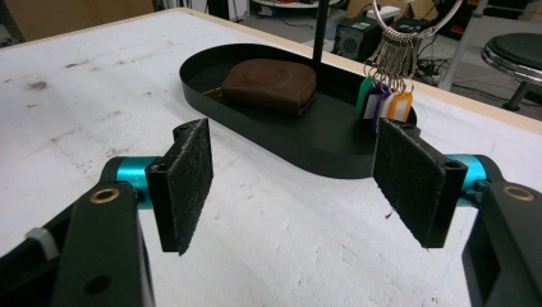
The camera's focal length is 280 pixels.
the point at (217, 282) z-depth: 18 centimeters
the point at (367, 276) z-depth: 19 centimeters
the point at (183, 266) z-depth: 19 centimeters
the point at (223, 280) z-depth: 18 centimeters
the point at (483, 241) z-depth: 7 centimeters
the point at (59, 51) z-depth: 46 centimeters
